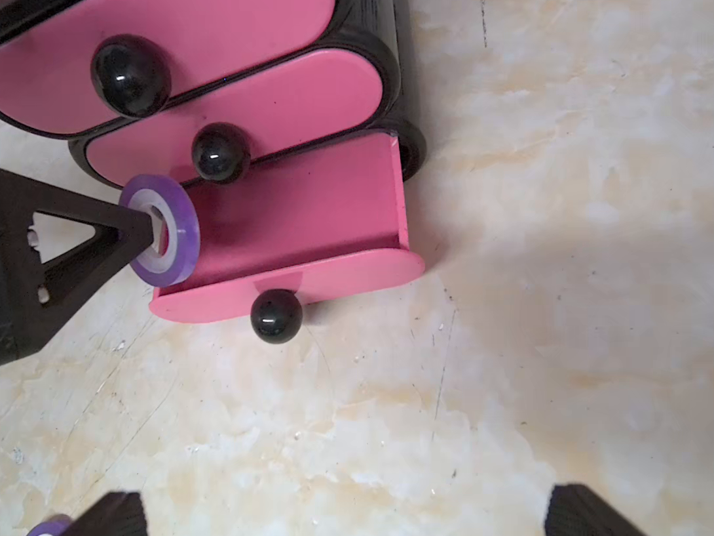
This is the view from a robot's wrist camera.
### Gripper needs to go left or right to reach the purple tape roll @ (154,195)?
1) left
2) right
1

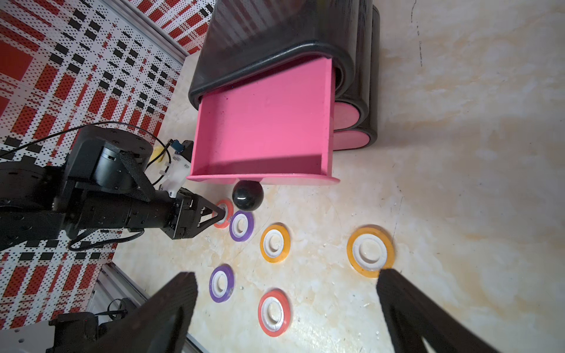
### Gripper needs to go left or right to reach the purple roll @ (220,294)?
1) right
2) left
2

